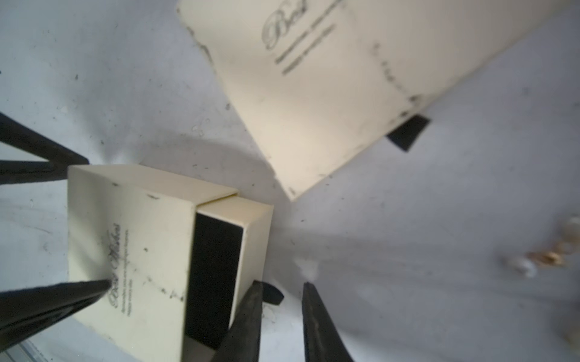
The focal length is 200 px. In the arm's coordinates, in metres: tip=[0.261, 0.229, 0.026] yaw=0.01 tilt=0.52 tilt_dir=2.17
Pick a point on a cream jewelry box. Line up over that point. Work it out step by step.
Cream jewelry box: pixel (131, 226)
Where the gripper would land: (290, 282)
Error right in the image ≈ -0.064 m
Error up in the image ≈ 0.031 m
Image right, in the arm's axes = (cos(yaw), sin(yaw)) = (cos(0.01), sin(0.01)) = (1.000, 0.010)
Image up, in the arm's axes = (-sin(yaw), cos(yaw)) = (-0.010, 1.000)
Move = error right * image right + error up * image up = -0.064 * (1.000, 0.010) + 0.031 * (-0.010, 1.000) = (-0.064, 0.030) m
Target = tip + move = (0.261, 0.229) + (-0.064, 0.030) = (0.197, 0.259) m
Distance to move = sqrt((-0.064)^2 + 0.030^2) = 0.071 m
Lined up already (within 0.02 m)? 0.071 >= 0.02, so no
